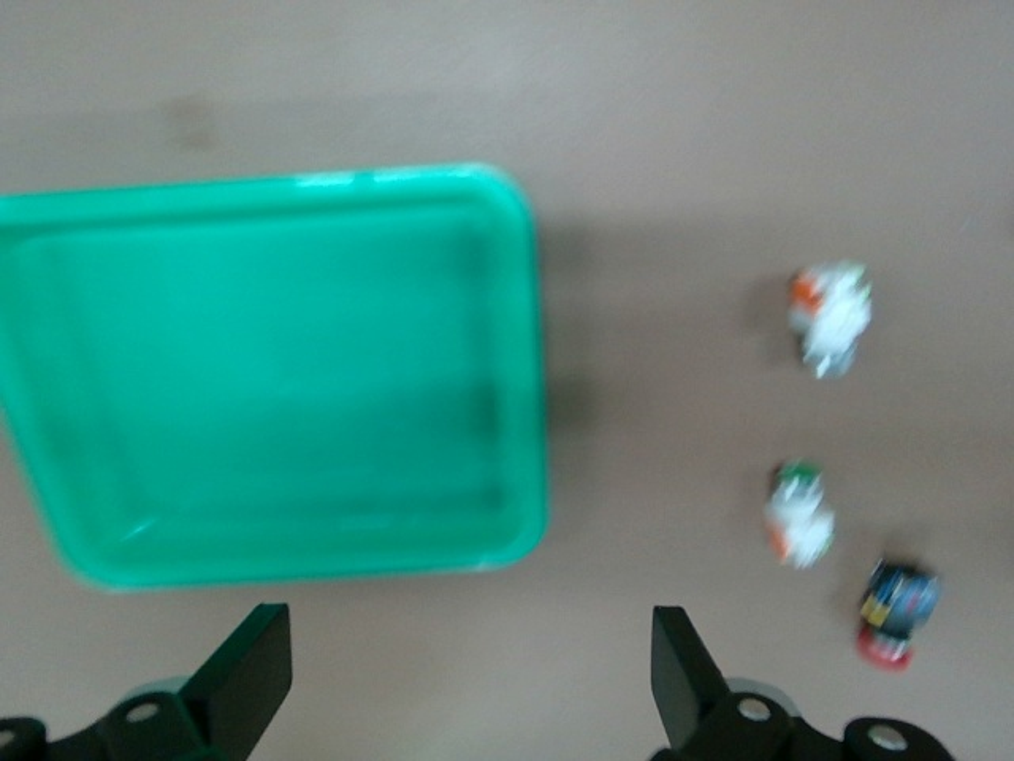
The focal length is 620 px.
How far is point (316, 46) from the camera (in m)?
0.330
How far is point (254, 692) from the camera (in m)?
0.129
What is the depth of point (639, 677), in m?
0.515
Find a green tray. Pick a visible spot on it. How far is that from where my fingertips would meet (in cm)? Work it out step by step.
Where the fingertips would meet: at (473, 619), depth ≈ 16.4 cm
Green tray: at (531, 365), depth ≈ 38.3 cm
Forward = object depth - fingertip depth = 38.3 - 16.4 = 21.9 cm
Right of the fingertips ≈ 2.3 cm
Down from the fingertips ≈ -7.6 cm
Distance = √(forward² + right² + down²) = √(21.9² + 2.3² + (-7.6)²) = 23.3 cm
